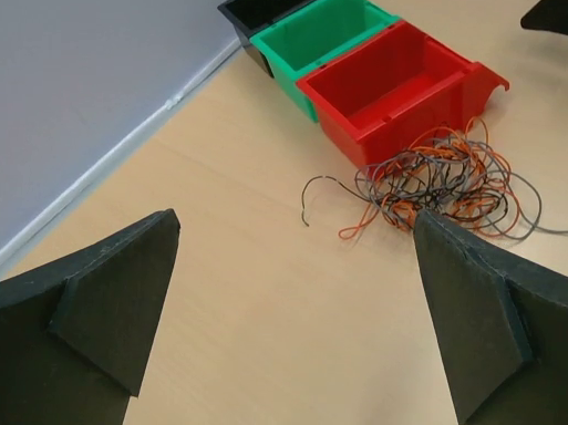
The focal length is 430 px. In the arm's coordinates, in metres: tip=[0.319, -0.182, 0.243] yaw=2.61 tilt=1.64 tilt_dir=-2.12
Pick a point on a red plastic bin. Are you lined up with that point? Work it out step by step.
Red plastic bin: pixel (401, 86)
Where the gripper would land, going straight down: (395, 401)
Gap right in the image: about 0.055 m
Gap up in the image: about 0.336 m
Image right, in the arm's axes = (cos(yaw), sin(yaw)) = (cos(2.61), sin(2.61)) = (-0.862, 0.507)
Image up, in the arm's axes = (-sin(yaw), cos(yaw)) = (-0.507, -0.862)
Move = gap right * image right + gap up * image up = 0.055 * (-0.862, 0.507) + 0.336 * (-0.507, -0.862) = (-0.218, -0.262) m
Target = tip + move = (0.319, -0.182) + (-0.218, -0.262) = (0.101, -0.444) m
Length of the move = sqrt((-0.218)^2 + (-0.262)^2) = 0.341 m
Lined up (within 0.02 m)? 0.341 >= 0.02, so no
